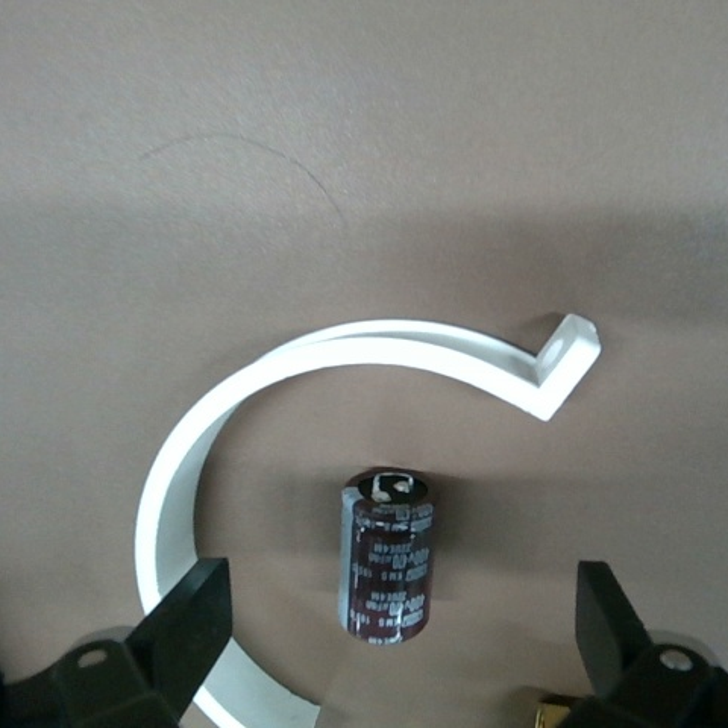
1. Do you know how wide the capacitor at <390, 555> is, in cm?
2.8
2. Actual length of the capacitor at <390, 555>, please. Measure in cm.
5.2
